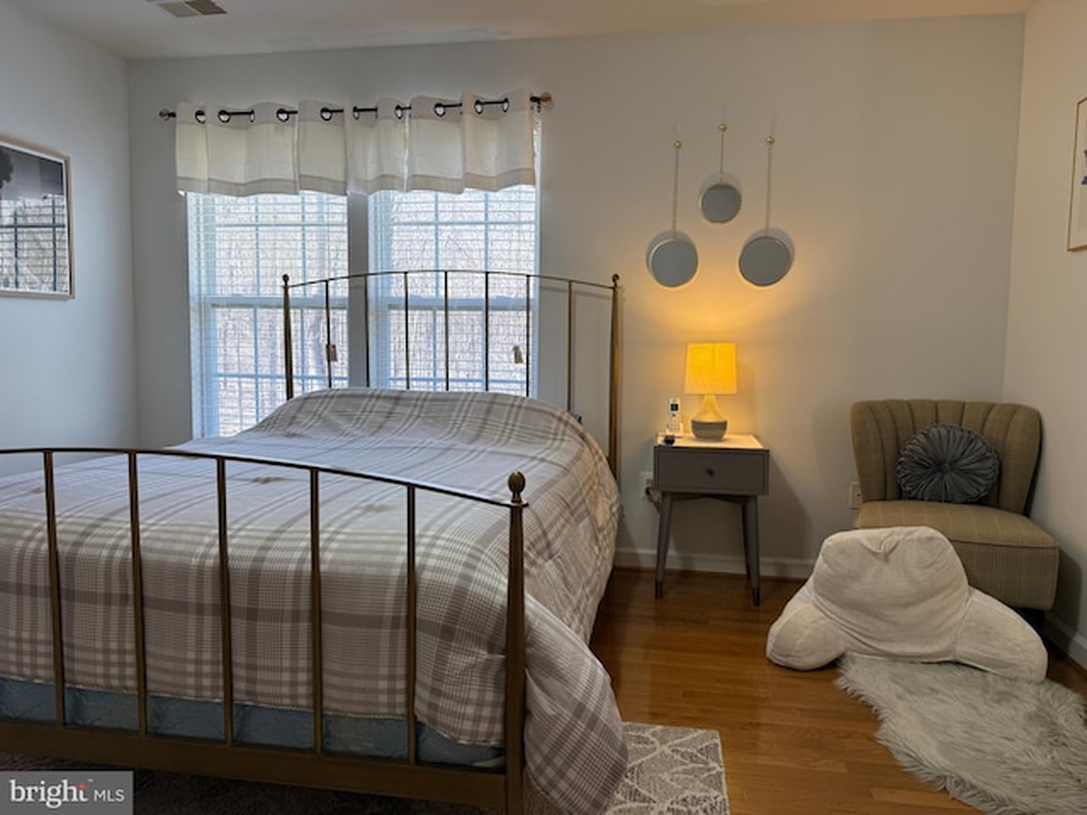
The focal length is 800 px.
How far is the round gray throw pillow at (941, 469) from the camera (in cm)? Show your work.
Edges: (896, 466), (1000, 466)
Real span ≈ 37.8 cm
Apparent span = 1000 − 896 = 104 px
Distance = focal length × real span / apparent span = 800 × 37.8 / 104 = 290.8 cm
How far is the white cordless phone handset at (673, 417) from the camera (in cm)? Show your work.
Edges: (677, 397), (670, 444)
Real span ≈ 19.8 cm
Apparent span = √((677 − 670)² + (444 − 397)²) = 48 px
Distance = focal length × real span / apparent span = 800 × 19.8 / 48 = 330.0 cm
